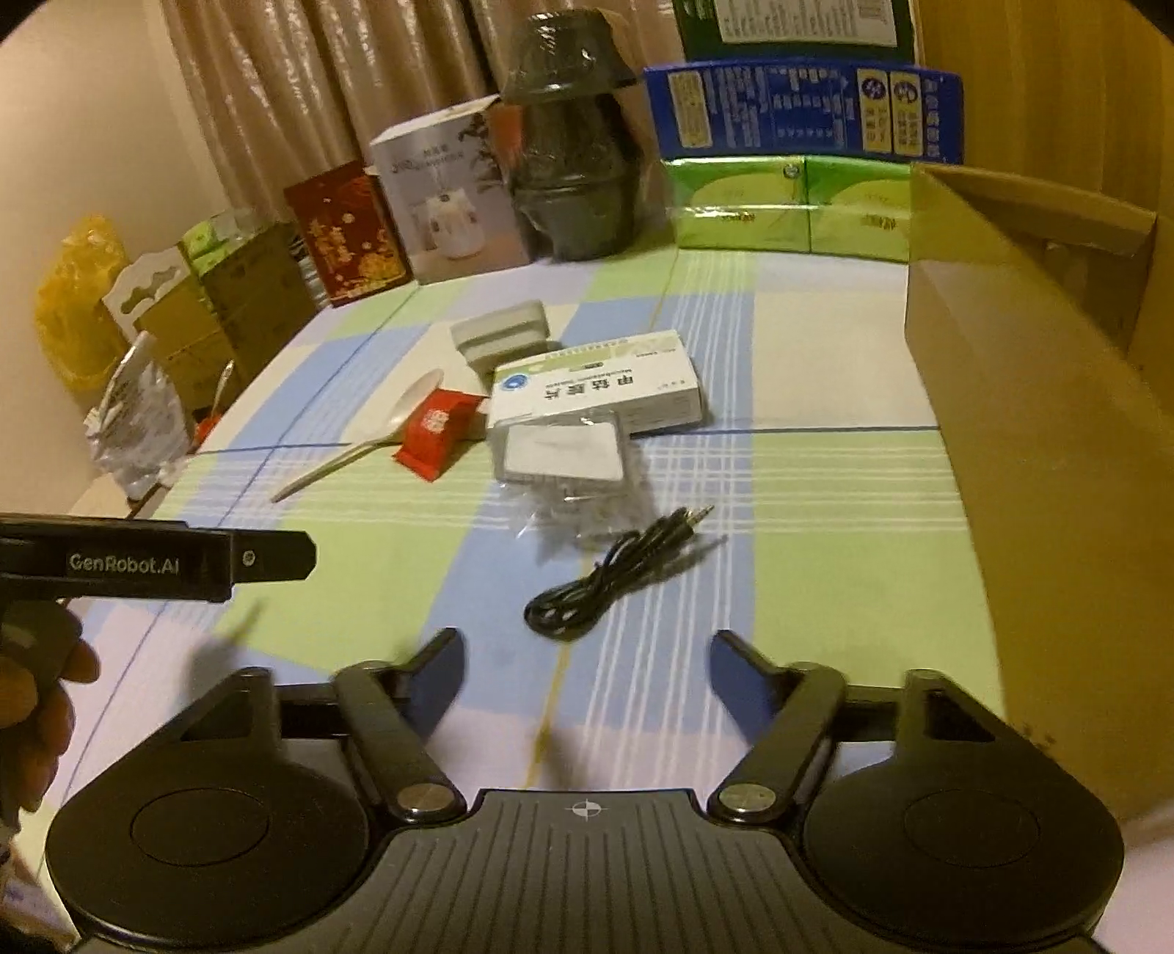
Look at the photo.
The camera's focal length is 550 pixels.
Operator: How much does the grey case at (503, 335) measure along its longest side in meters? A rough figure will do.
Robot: 0.06m
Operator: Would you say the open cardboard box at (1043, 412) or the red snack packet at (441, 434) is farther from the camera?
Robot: the red snack packet
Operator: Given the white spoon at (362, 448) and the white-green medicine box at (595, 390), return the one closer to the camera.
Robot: the white-green medicine box
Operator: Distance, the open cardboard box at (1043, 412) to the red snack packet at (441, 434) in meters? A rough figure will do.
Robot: 0.31m
